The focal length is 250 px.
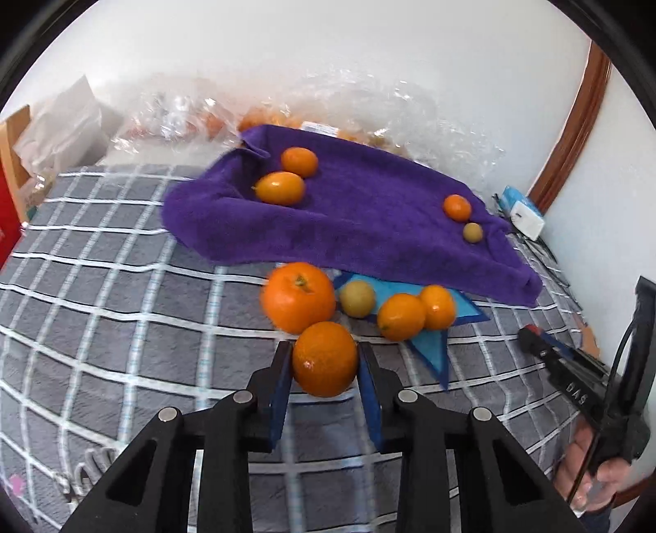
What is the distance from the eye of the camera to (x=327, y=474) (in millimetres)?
97

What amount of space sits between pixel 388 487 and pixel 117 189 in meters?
0.330

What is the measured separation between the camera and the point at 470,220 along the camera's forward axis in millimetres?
315

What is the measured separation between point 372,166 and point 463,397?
303 millimetres

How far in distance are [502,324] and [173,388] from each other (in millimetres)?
278

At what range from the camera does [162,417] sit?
0.060 metres

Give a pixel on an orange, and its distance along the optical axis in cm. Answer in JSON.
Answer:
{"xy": [325, 359], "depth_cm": 10.1}

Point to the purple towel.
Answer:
(369, 221)

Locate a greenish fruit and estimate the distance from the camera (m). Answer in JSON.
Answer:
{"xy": [356, 299], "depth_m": 0.158}

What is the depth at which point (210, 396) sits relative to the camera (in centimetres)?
11.0

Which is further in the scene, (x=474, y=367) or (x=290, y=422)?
(x=474, y=367)

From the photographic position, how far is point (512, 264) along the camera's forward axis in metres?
0.241

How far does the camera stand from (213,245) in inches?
6.01

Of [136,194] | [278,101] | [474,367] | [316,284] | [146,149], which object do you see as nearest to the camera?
[316,284]

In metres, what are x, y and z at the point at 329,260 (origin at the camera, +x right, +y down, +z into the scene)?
(0.004, -0.017, 0.184)

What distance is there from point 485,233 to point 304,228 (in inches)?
10.45

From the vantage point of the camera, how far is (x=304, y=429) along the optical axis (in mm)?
113

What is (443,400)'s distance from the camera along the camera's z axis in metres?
0.139

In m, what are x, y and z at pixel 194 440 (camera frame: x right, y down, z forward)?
(-0.041, 0.050, 0.061)
